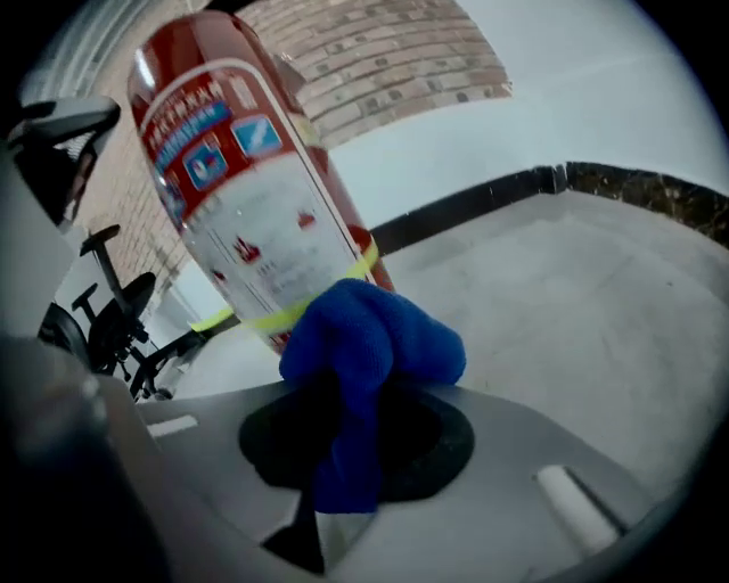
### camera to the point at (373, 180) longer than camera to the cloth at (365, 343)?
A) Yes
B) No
A

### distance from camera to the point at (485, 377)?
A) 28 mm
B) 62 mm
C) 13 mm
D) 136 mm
D

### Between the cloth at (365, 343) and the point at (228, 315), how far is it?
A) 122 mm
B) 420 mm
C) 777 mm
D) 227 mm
C

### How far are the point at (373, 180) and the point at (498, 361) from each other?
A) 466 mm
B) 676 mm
A

